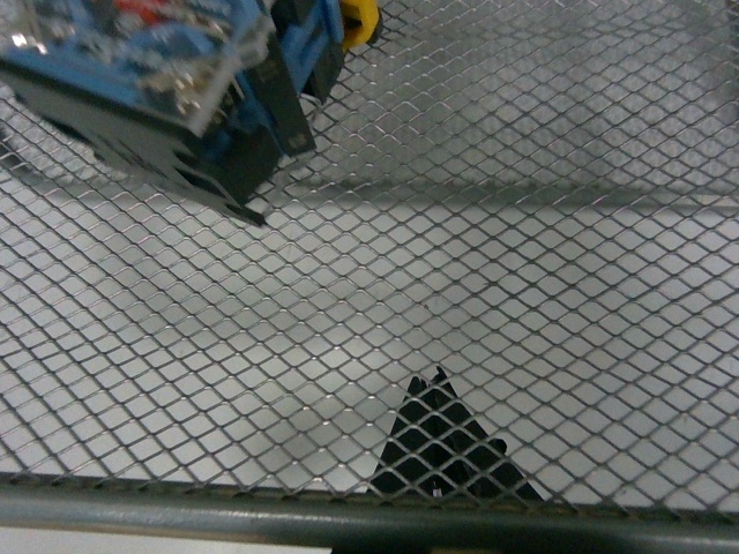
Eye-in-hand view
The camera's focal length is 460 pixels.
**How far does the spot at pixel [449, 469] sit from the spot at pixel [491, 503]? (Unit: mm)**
About 14 mm.

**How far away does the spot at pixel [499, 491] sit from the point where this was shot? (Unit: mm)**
About 66 mm.

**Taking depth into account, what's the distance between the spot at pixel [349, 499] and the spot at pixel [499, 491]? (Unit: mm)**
About 22 mm.

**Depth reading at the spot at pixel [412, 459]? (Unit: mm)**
About 74 mm.

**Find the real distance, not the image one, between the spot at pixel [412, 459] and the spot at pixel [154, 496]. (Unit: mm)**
About 43 mm.

